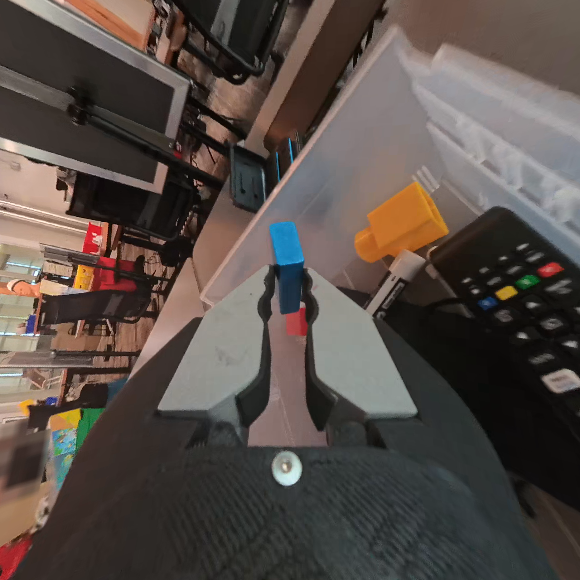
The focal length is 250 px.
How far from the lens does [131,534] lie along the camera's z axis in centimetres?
4.1

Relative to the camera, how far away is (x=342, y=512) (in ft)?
0.143

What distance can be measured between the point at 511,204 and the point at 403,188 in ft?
0.237

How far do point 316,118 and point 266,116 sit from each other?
0.433ft

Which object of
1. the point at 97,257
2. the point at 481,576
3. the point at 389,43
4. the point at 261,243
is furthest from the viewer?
the point at 97,257

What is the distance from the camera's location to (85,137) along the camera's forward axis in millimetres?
472

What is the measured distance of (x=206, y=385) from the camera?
0.070 metres

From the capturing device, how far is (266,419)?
0.191 m

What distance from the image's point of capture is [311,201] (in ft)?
0.556

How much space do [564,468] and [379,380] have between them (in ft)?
0.408

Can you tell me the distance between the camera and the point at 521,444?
126 millimetres

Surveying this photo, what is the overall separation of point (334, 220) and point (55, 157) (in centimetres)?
59.3

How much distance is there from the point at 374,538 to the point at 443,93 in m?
0.146

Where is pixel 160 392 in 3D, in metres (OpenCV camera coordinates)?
(-0.035, 0.028, 0.068)

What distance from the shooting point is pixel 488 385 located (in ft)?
0.462

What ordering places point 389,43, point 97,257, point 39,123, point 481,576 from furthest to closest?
point 97,257 > point 39,123 > point 389,43 > point 481,576

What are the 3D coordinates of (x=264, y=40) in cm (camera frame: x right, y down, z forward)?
(-13.2, -131.2, 134.0)

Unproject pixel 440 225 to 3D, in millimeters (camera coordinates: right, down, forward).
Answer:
(99, -42, 166)

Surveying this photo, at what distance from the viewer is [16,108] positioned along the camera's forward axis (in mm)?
413

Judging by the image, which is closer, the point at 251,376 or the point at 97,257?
the point at 251,376

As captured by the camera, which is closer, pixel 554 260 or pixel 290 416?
pixel 554 260

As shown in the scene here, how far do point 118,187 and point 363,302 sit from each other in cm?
196.0

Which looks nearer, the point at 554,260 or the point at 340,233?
the point at 554,260
